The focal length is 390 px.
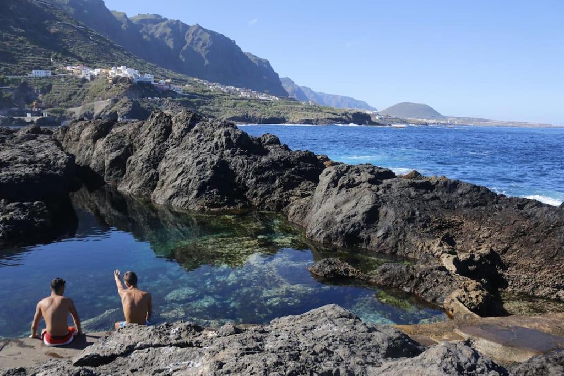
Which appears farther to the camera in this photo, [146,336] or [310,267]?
[310,267]

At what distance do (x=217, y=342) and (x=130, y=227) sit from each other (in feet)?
43.3

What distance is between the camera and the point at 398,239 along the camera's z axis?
14.0 m

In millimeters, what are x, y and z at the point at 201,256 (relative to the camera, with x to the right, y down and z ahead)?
(-2748, 2361, 13422)

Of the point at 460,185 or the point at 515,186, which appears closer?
the point at 460,185

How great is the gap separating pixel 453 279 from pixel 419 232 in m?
3.13

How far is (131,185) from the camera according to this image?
923 inches

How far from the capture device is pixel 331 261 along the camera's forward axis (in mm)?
12188

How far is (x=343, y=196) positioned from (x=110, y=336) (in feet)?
38.4

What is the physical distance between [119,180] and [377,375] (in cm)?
2400

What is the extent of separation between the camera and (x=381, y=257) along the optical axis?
13.5m

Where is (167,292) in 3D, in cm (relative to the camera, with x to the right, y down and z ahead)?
(-314, 287, 1075)

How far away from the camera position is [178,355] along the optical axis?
471cm

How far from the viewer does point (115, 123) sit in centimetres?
3097

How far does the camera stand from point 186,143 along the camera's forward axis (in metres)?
23.0

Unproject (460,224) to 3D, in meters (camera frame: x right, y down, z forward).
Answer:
(6.39, 1.32, 13.98)

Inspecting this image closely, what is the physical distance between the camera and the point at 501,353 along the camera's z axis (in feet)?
23.9

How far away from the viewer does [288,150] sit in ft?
84.6

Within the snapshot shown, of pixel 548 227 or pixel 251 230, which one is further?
pixel 251 230

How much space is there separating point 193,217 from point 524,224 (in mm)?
13216

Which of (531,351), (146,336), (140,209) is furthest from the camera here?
(140,209)

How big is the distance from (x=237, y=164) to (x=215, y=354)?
1729 centimetres

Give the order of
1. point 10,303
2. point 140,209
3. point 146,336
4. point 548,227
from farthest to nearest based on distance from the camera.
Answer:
1. point 140,209
2. point 548,227
3. point 10,303
4. point 146,336
